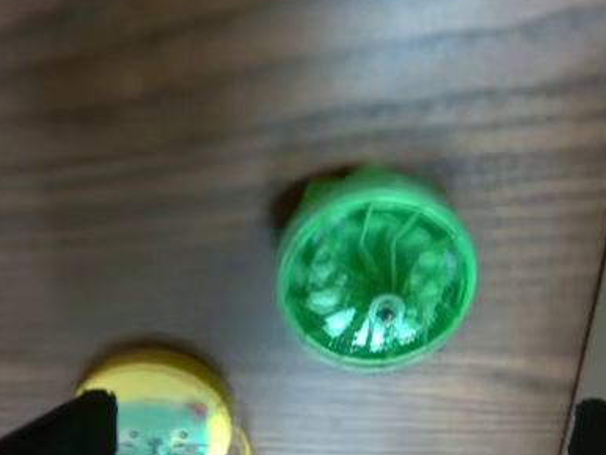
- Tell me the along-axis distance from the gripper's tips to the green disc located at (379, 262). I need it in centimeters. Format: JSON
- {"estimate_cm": 4.0}
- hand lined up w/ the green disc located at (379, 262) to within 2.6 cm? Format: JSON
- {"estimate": true}
